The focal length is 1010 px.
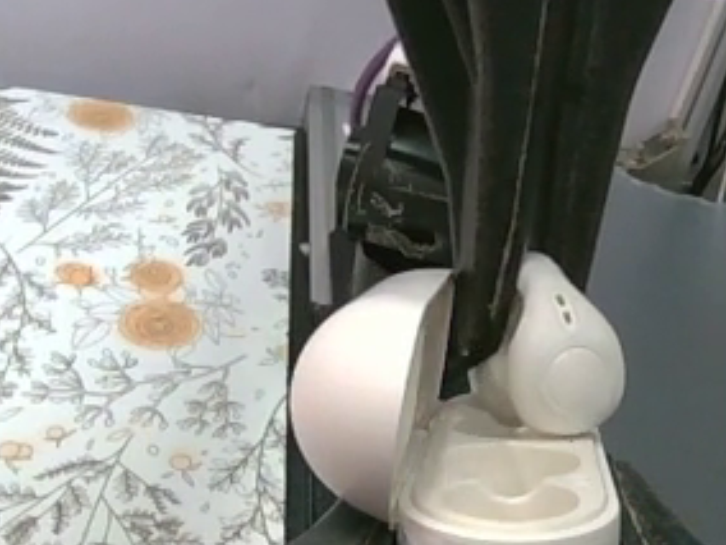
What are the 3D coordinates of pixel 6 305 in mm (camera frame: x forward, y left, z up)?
(519, 171, -17)

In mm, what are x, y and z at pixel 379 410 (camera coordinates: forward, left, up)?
(102, -2, -14)

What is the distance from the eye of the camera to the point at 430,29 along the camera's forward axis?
0.508 feet

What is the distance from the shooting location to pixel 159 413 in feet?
1.553

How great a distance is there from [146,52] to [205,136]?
89mm

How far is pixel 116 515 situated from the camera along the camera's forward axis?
42.1cm

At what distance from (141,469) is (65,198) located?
21.5cm

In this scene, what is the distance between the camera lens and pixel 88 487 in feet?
1.417

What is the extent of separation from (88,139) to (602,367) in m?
0.580

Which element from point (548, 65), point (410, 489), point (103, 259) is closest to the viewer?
point (410, 489)

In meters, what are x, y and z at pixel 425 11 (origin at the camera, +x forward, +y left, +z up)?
(0.155, -0.010, 0.039)

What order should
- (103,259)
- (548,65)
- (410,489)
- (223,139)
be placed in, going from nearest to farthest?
1. (410,489)
2. (548,65)
3. (103,259)
4. (223,139)

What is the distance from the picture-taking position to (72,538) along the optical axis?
1.341 ft

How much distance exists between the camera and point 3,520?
411 millimetres

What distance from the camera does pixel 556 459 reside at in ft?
0.375

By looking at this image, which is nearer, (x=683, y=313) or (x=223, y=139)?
(x=683, y=313)

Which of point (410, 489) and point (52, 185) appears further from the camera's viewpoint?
point (52, 185)

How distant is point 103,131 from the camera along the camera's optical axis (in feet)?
2.208

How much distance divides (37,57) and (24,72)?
0.049 ft

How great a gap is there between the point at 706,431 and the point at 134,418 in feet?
0.974

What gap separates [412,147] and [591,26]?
0.316 m

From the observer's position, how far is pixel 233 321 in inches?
21.19

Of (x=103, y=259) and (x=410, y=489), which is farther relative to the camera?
(x=103, y=259)
